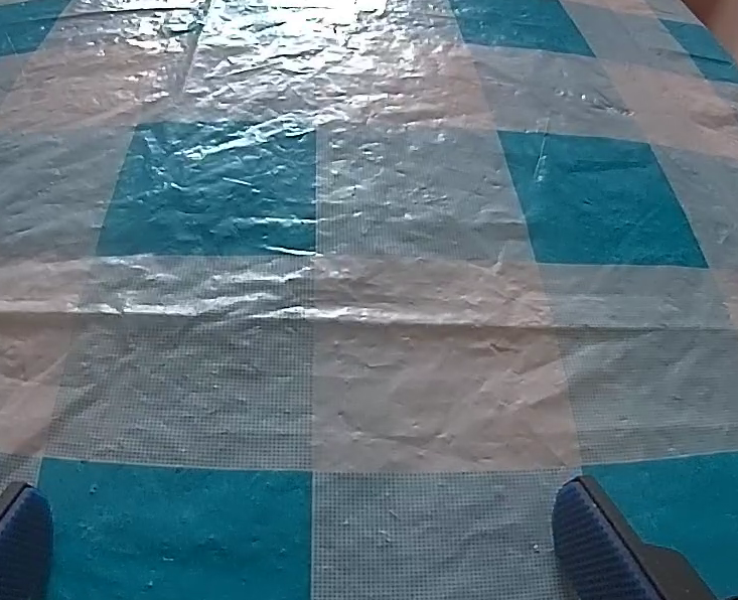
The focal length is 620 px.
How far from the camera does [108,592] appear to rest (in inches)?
3.88

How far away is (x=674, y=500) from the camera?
0.12m

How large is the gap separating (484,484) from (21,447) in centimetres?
9.7

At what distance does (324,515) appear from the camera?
4.45 inches

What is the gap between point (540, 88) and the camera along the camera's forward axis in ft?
0.69

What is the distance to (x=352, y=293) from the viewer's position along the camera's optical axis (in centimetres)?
14.6

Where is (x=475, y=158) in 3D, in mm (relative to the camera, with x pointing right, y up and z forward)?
(32, 42, 181)

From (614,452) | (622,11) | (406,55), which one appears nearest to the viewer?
(614,452)

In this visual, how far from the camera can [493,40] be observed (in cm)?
22.8

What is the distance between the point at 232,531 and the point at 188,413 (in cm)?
2.7

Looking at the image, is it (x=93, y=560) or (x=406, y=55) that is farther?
(x=406, y=55)

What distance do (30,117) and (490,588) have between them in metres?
0.20

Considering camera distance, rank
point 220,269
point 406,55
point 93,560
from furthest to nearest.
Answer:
1. point 406,55
2. point 220,269
3. point 93,560

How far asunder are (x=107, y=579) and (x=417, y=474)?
64 mm

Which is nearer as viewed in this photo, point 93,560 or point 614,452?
point 93,560

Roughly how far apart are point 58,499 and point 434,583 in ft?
0.25

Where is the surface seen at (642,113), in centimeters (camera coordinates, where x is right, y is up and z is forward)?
(10.3, 6.9, 20.8)

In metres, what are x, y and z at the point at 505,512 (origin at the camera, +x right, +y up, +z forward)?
(0.028, -0.042, 0.116)

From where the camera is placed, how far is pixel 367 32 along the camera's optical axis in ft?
0.73

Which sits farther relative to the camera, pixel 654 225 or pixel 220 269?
pixel 654 225

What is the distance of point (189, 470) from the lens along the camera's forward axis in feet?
0.38

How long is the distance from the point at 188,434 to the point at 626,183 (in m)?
0.15

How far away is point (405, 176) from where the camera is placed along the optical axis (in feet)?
0.57
